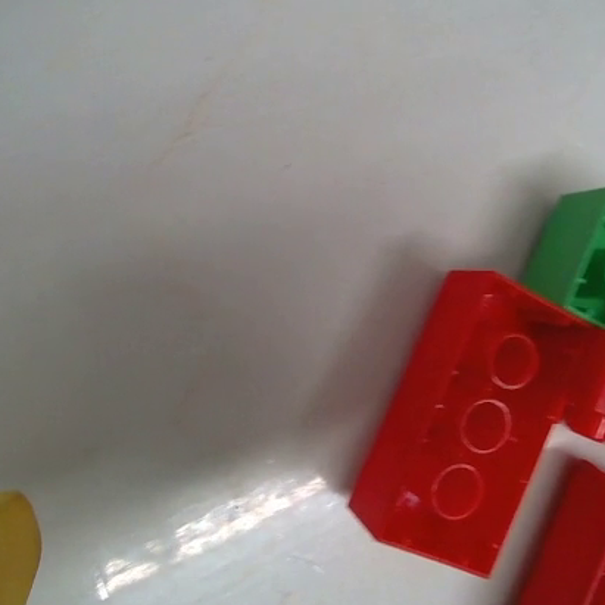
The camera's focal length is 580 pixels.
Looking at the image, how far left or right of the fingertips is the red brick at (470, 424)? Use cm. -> right: 3.3 centimeters
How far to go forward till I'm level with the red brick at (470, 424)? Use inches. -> about 1.4 inches
